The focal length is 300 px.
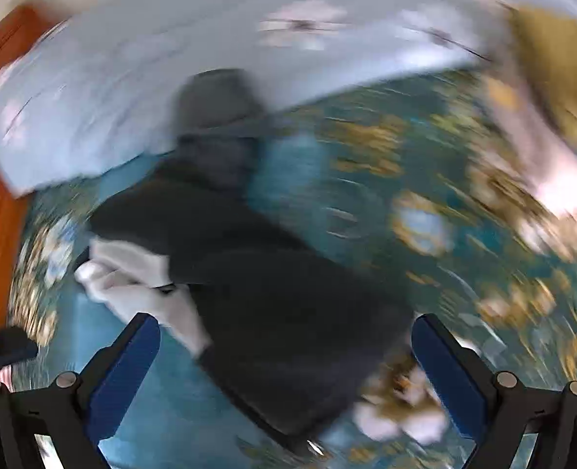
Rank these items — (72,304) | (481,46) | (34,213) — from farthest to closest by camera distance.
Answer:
(34,213) > (72,304) > (481,46)

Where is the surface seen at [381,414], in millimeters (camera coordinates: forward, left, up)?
(296, -110, -212)

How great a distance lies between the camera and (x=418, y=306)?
0.329 meters

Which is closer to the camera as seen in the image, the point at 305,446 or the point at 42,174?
the point at 305,446

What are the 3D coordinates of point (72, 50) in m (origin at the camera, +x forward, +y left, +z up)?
(0.603, 0.658, 0.560)

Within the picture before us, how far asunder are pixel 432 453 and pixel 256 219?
0.384 m

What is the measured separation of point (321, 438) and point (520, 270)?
32.2cm

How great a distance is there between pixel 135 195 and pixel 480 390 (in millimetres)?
505

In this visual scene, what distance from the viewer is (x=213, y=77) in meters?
0.458

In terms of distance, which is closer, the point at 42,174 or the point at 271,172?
the point at 271,172

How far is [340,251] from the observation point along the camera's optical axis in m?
0.390

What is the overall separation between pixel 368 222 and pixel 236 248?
180 mm

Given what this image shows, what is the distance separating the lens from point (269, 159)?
18.97 inches

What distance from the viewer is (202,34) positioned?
0.636 m

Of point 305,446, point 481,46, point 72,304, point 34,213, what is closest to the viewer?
point 305,446

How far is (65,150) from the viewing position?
23.80 inches

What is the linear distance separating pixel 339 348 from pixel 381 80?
1.426 feet

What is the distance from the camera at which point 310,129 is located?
1.567 ft

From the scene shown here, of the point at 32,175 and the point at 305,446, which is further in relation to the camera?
the point at 32,175

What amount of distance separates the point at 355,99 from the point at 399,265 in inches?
11.61

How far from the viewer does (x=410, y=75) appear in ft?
1.449

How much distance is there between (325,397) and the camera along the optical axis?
30.0 cm

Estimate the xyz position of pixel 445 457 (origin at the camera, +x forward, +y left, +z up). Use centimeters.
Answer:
(24.6, -18.7, -26.6)
